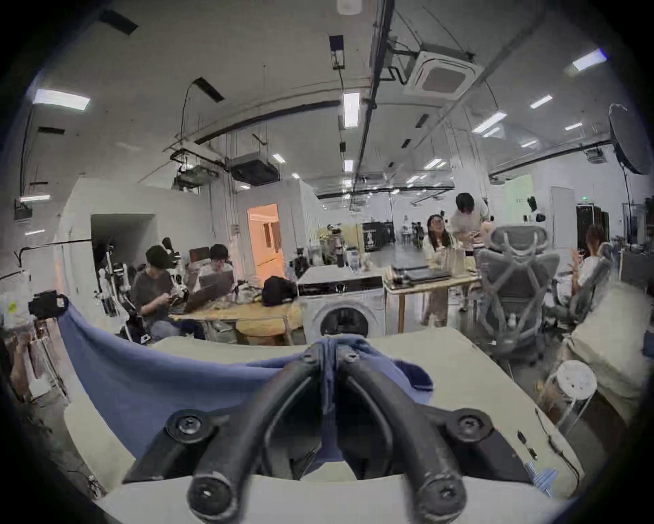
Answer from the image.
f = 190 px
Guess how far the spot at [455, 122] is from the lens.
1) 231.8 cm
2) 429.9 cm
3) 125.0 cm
2

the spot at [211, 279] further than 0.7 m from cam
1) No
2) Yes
2

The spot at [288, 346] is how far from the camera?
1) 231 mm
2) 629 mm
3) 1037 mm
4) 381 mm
3

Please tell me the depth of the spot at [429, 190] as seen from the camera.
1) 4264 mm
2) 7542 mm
2

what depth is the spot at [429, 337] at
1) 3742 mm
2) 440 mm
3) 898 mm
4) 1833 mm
3

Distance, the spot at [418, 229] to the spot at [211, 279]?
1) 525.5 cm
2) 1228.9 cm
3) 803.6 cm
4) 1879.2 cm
3

